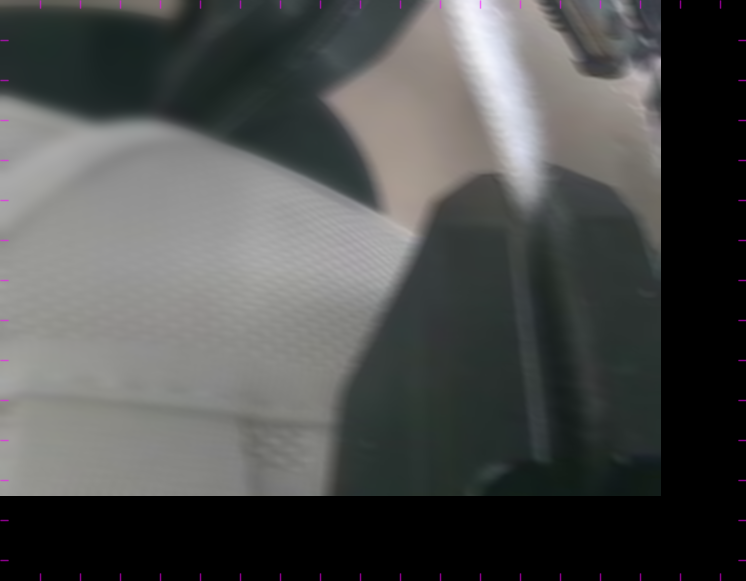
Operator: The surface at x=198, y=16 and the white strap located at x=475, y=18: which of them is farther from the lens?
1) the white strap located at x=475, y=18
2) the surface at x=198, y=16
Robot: 2
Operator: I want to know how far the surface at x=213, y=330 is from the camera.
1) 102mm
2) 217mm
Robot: 1
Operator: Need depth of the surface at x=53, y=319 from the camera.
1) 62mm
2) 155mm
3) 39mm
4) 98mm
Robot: 4
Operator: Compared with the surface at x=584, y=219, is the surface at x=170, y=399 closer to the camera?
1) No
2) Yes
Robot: 1
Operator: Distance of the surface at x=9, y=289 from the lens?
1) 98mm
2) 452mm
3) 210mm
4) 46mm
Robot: 1
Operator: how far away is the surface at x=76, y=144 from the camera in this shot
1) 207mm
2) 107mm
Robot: 2
